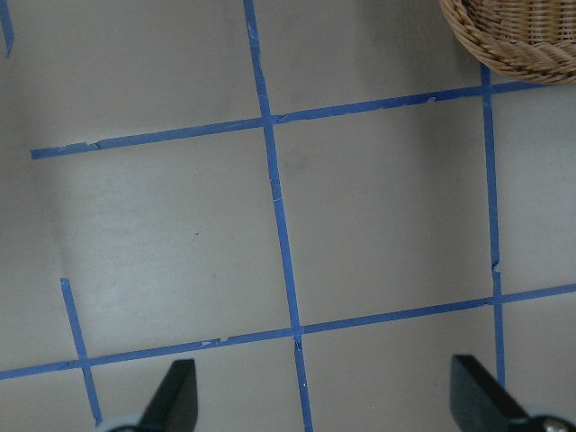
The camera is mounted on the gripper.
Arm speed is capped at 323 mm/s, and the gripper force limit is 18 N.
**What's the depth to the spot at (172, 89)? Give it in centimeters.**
43.0 cm

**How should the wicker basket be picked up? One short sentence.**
Grip its woven rim gently and lift it slowly so the wicker isn't crushed.

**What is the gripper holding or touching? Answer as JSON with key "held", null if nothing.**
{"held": null}

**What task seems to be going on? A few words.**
Unclear; perhaps moving over a taped grid

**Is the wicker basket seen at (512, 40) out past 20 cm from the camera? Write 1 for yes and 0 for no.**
1

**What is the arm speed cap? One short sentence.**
The arm speed is capped at 323 mm/s.

